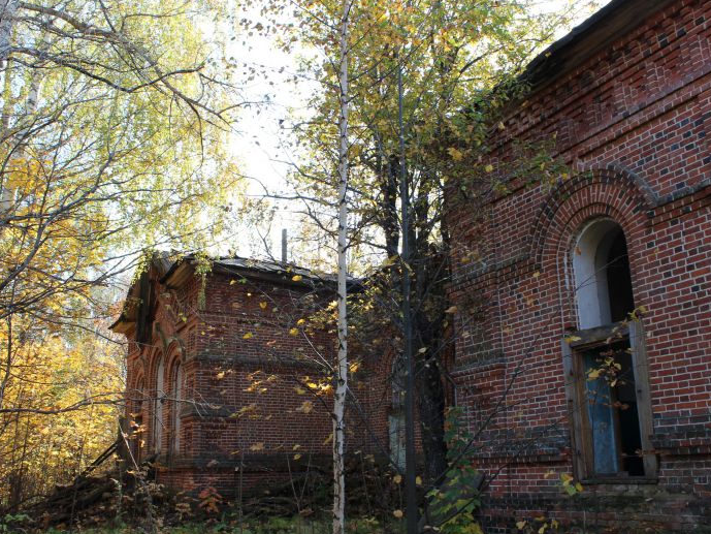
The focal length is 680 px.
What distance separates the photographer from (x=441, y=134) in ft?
31.0

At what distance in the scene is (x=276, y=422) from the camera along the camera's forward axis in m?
16.2

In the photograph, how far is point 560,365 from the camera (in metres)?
8.69

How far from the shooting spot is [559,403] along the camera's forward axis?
28.2 ft

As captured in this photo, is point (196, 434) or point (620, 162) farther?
point (196, 434)

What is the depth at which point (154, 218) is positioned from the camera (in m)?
10.5

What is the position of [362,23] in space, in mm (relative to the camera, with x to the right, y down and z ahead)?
(74, -2556, 7146)

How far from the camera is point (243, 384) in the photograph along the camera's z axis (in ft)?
52.4

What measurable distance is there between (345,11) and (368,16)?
247 millimetres

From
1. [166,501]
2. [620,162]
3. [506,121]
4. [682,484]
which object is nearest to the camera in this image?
[682,484]

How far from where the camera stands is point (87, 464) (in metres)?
21.0

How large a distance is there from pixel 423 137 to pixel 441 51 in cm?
177

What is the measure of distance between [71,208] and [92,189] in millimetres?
282

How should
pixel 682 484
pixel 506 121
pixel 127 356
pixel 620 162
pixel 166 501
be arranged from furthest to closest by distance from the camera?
1. pixel 127 356
2. pixel 166 501
3. pixel 506 121
4. pixel 620 162
5. pixel 682 484

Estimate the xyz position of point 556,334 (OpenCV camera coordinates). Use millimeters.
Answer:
(2582, 862, 8818)

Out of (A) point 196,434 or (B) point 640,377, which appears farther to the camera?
(A) point 196,434

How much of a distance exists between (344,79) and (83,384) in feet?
25.5

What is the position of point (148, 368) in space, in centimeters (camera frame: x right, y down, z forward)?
(-612, 298, 1986)

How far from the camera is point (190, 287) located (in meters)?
16.8

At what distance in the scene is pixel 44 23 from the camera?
9.16 m

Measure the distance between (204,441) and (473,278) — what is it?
8.28m

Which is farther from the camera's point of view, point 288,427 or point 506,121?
point 288,427

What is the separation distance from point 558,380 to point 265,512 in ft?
26.8
